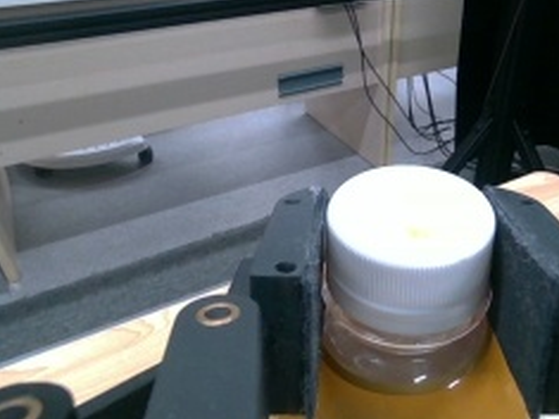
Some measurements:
measured distance pixel [472, 98] to pixel [205, 194] (cm): 90
greater camera distance (pixel [105, 191], pixel [160, 70]): pixel [105, 191]
depth diff pixel [170, 210] - pixel [472, 98] (cm): 24
